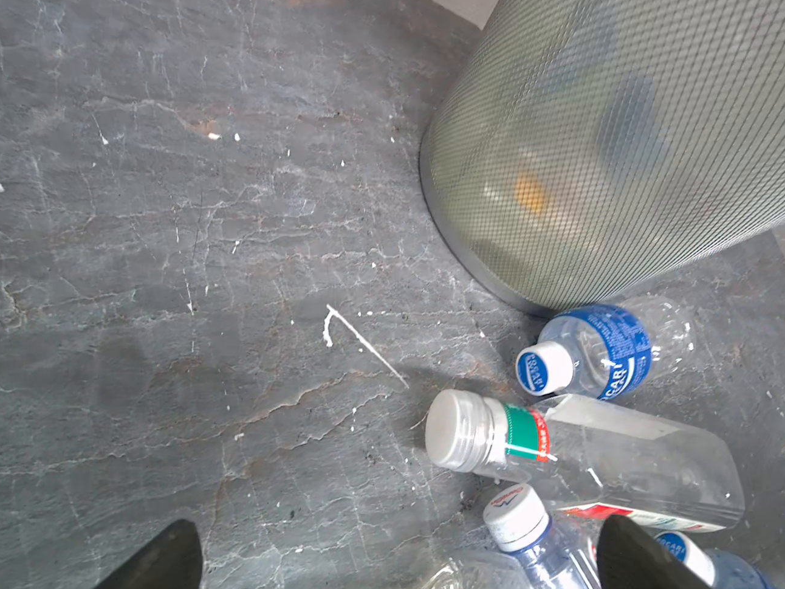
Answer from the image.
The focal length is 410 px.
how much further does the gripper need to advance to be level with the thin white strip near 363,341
160 mm
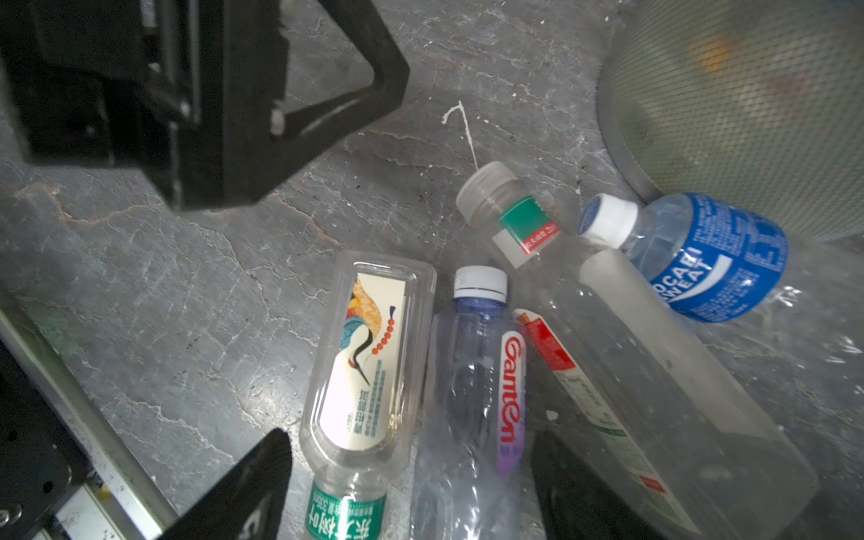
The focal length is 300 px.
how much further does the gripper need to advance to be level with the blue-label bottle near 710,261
79 mm
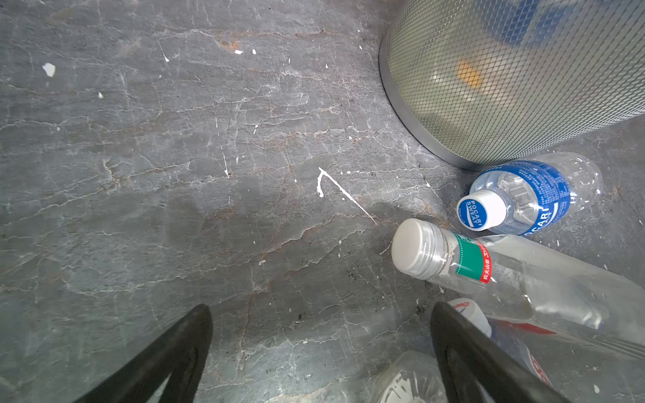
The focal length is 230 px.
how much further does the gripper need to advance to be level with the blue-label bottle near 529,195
102 mm
